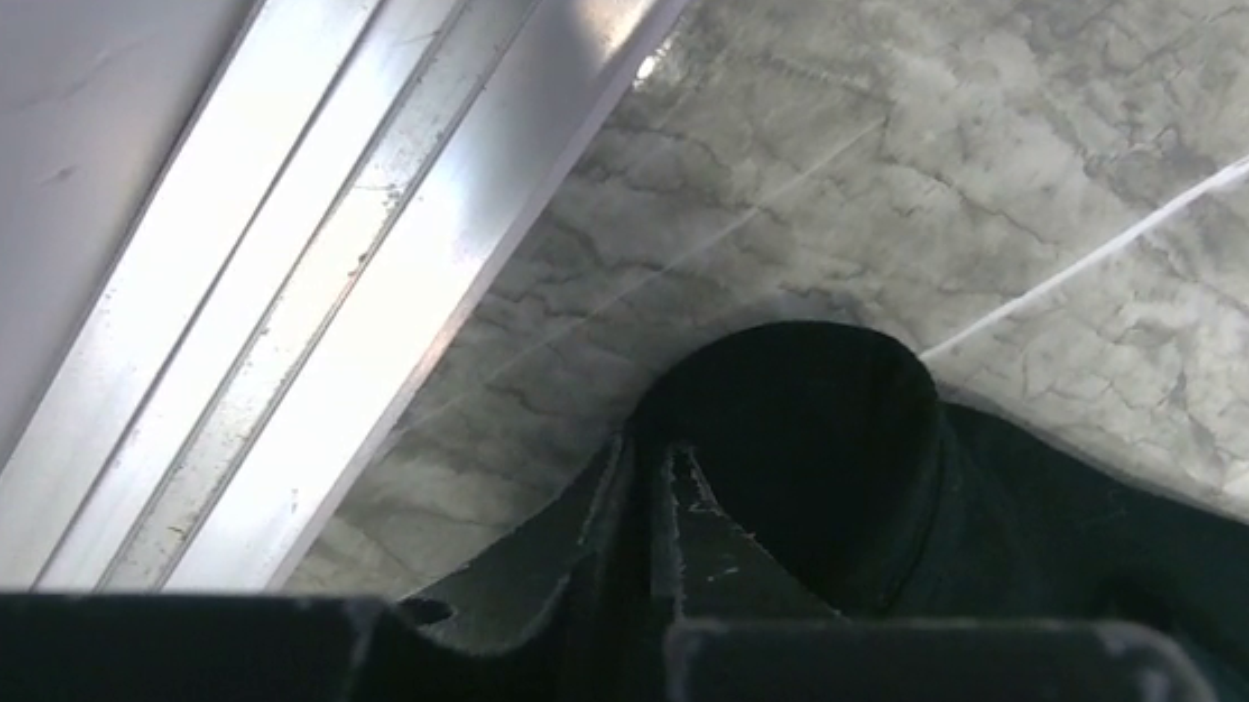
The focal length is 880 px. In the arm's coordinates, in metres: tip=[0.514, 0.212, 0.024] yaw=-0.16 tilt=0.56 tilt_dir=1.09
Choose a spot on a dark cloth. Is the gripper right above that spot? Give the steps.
Dark cloth: at (900, 501)
Going straight down, the gripper lands at: (640, 436)
Gap right in the image: about 0.046 m
Gap up in the image: about -0.013 m
Image right, in the arm's axes = (cos(yaw), sin(yaw)) = (cos(-0.16), sin(-0.16)) = (0.987, -0.159)
Image up, in the arm's axes = (-sin(yaw), cos(yaw)) = (0.159, 0.987)
Move = gap right * image right + gap up * image up = 0.046 * (0.987, -0.159) + (-0.013) * (0.159, 0.987) = (0.043, -0.020) m
Goal = tip + move = (0.514, 0.212) + (0.043, -0.020) = (0.557, 0.192) m
Distance to move = sqrt(0.043^2 + (-0.020)^2) = 0.047 m
Lined up (within 0.02 m)? 0.047 >= 0.02, so no
